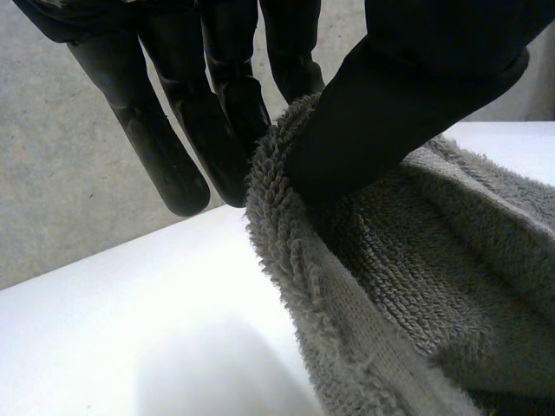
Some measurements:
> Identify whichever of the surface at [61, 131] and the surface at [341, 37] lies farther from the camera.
The surface at [341, 37]
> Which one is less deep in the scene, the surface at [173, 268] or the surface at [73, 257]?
The surface at [173, 268]
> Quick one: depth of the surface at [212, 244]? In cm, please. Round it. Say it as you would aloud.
Fifty-two centimetres
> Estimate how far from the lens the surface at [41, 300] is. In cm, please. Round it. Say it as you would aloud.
Forty-eight centimetres
